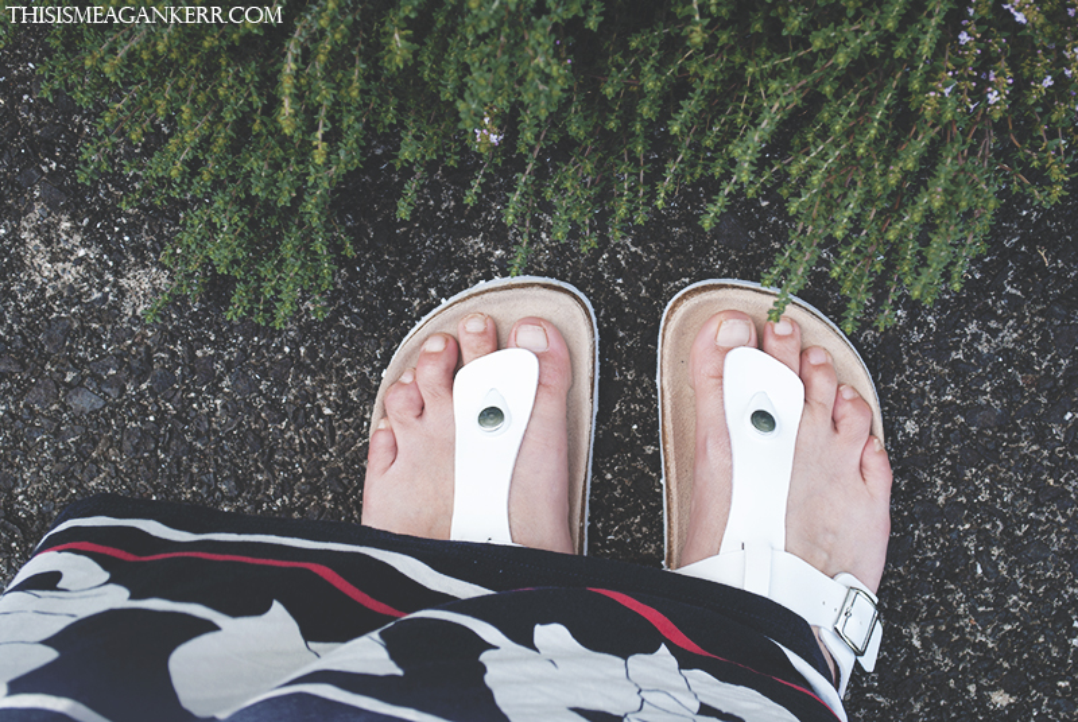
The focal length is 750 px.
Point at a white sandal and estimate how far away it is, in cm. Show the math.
Position in the image: (767, 470)
Opposite edges: (710, 280), (840, 713)
Apparent size = sqrt((840 - 710)^2 + (713 - 280)^2) = 452 px
Real size ≈ 20.5 cm
Depth = focal length * real size / apparent size = 750 * 20.5 / 452 = 34.0 cm
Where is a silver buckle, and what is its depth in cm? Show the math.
Position in the image: (849, 614)
Opposite edges: (856, 587), (859, 656)
Apparent size = sqrt((859 - 856)^2 + (656 - 587)^2) = 69 px
Real size ≈ 3.0 cm
Depth = focal length * real size / apparent size = 750 * 3.0 / 69 = 32.6 cm
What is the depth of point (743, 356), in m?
0.343
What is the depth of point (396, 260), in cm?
35.1
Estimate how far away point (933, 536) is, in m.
0.353
